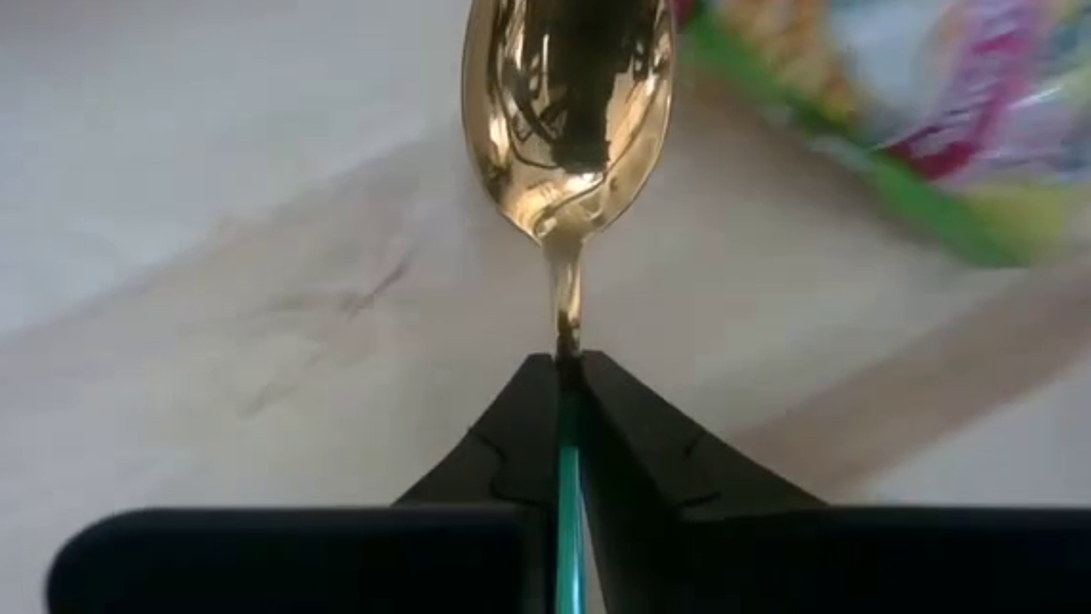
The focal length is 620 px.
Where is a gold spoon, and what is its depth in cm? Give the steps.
Location: (569, 39)
Endpoints: (467, 137), (661, 148)
Apparent size = √((661 − 467)² + (148 − 137)²) = 194 px
Actual size ≈ 3.2 cm
Depth = focal length × actual size / apparent size = 620 × 3.2 / 194 = 10.2 cm
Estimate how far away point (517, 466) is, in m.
0.07
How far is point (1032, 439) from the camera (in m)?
0.16
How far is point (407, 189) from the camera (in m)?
0.15
